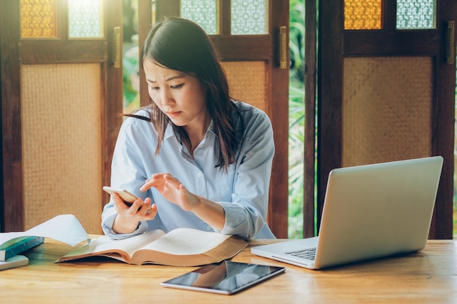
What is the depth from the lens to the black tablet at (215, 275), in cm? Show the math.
Edges: (161, 285), (284, 268)
Real span across the view: about 26.1 cm
Span in the image = sqrt((284 - 161)^2 + (285 - 268)^2) = 124 px
Focal length: about 1020 px
Distance = focal length * real span / span in the image = 1020 * 26.1 / 124 = 214.7 cm
